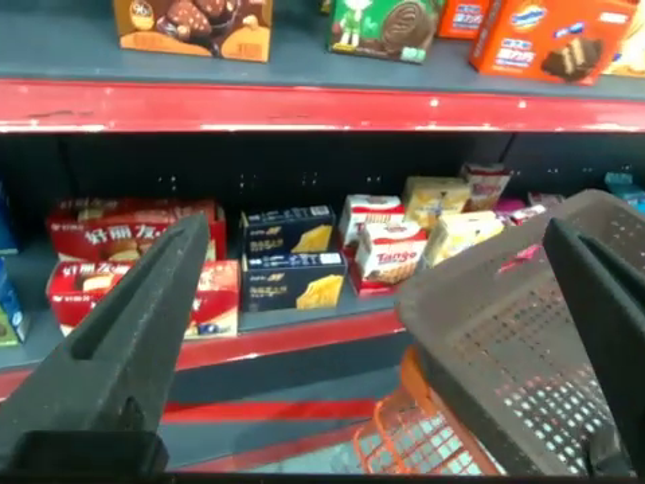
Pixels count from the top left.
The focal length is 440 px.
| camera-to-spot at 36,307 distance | 66.7 cm |
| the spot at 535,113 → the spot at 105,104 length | 44.3 cm |
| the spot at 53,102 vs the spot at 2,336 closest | the spot at 53,102 |
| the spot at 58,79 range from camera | 37.0 cm |
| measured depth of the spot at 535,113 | 50.4 cm |
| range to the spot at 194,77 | 40.0 cm |
